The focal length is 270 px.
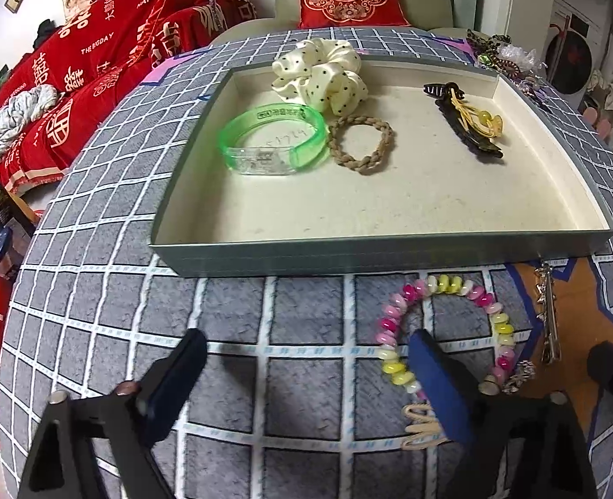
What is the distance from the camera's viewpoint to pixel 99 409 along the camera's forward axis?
52mm

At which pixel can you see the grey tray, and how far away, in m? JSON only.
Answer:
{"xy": [383, 252], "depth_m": 0.114}

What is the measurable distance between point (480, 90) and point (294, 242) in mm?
280

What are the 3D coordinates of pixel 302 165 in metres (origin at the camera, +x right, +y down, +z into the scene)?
(-0.003, -0.054, 0.170)

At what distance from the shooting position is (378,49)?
301 mm

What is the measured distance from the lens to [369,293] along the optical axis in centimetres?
12.8

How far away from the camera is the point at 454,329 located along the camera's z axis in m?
0.11

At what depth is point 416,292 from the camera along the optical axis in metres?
0.12

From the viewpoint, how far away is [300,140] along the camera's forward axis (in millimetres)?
188

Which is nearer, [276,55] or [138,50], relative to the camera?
[276,55]

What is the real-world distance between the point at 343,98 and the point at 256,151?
78mm

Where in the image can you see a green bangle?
(272, 140)

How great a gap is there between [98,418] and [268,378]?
0.252 feet

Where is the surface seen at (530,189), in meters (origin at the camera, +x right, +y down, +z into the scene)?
(0.168, -0.047, 0.151)

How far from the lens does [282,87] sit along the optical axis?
0.20 m

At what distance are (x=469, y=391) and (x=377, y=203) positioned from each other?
11.3cm

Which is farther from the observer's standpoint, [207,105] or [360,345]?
[207,105]

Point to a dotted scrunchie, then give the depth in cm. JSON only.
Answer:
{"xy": [321, 72], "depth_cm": 16.2}

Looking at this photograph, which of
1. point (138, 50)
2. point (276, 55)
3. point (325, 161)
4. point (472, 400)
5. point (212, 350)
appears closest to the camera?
point (472, 400)

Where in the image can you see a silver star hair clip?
(546, 316)

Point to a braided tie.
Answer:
(360, 143)

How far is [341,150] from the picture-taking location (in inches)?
6.84
